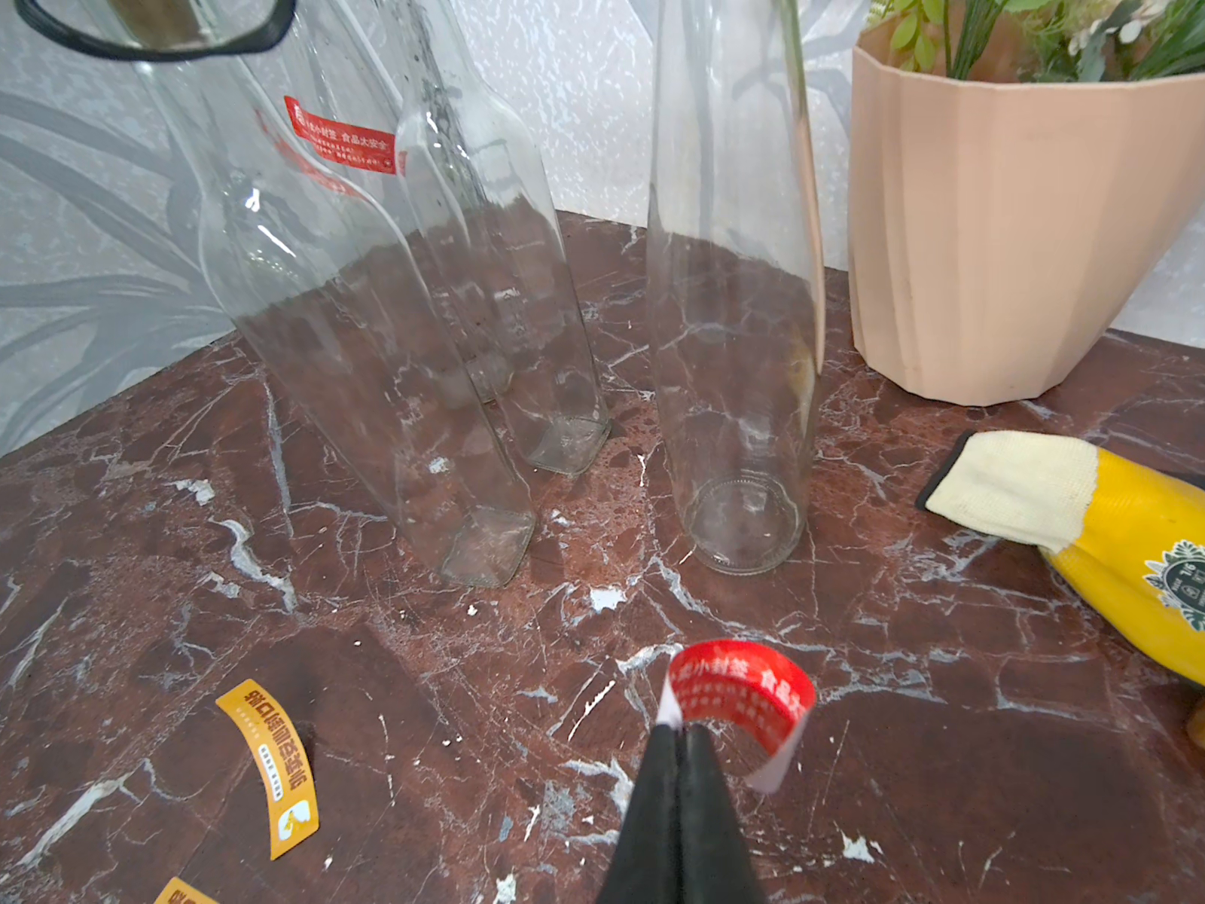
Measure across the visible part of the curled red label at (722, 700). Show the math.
True span ≈ 3.1 cm
Opposite edges: (666, 675), (800, 735)
Apparent span = sqrt((800 - 666)^2 + (735 - 675)^2) = 147 px
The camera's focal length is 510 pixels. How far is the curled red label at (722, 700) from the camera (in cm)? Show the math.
Depth = focal length * true span / apparent span = 510 * 3.1 / 147 = 10.8 cm
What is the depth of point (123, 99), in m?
0.478
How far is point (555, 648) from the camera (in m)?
0.274
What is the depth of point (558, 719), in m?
0.249
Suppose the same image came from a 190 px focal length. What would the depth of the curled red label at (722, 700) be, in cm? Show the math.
Depth = focal length * true span / apparent span = 190 * 3.1 / 147 = 4.0 cm
